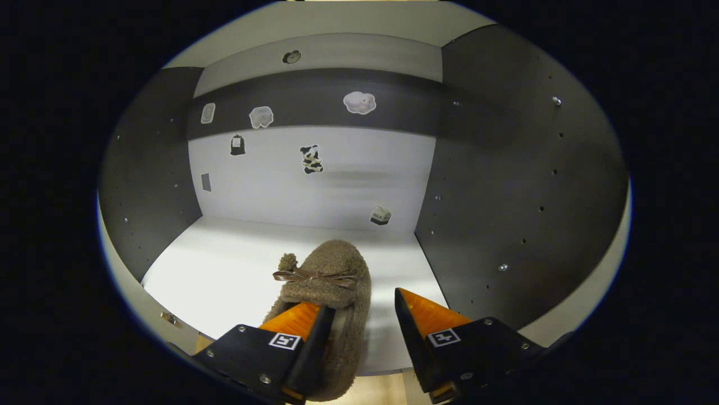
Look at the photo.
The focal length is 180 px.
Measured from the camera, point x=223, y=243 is 253 mm away.
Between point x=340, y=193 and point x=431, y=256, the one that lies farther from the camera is point x=340, y=193.
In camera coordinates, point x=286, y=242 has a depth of 288 mm.
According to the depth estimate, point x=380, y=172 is 281 mm from the camera.
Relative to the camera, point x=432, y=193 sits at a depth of 275 mm.
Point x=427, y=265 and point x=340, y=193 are 199 mm apart.
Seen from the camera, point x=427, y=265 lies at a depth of 256 mm.
